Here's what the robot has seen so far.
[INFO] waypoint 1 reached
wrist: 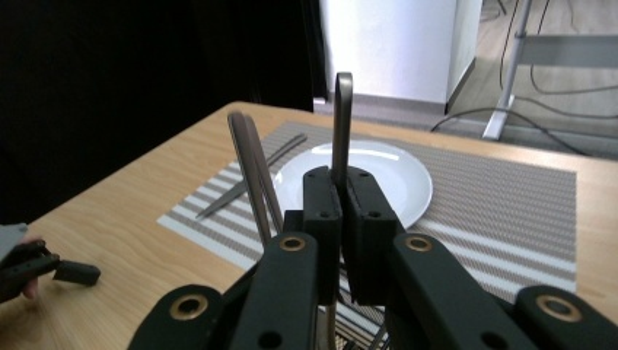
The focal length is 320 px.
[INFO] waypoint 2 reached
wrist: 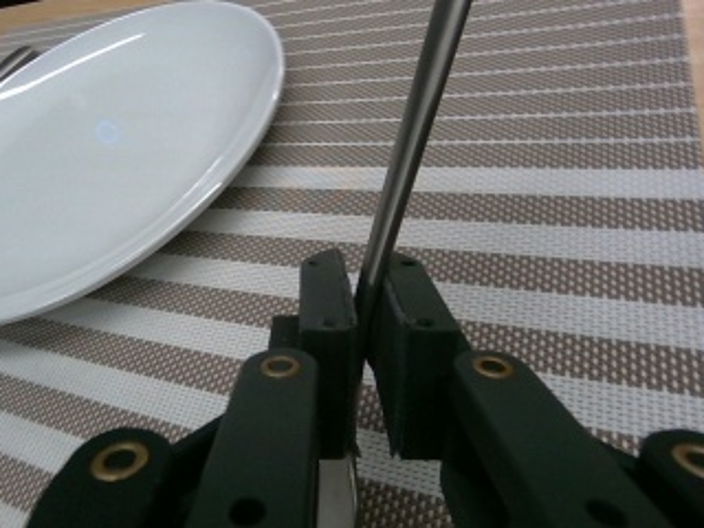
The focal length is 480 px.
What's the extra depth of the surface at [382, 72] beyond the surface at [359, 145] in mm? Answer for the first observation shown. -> Relative to the camera, the surface at [382, 72] is deeper than the surface at [359, 145] by 1320mm.
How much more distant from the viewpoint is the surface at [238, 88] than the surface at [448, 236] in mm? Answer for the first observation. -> The surface at [238, 88] sits deeper in the scene than the surface at [448, 236], by 1285mm.
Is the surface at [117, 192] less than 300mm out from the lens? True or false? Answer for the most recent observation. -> true
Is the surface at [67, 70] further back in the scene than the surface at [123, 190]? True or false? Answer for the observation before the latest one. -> true
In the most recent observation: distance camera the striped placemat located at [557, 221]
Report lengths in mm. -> The scene depth at the striped placemat located at [557, 221] is 142mm.
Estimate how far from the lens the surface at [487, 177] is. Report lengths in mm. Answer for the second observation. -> The surface at [487, 177] sits 157mm from the camera.
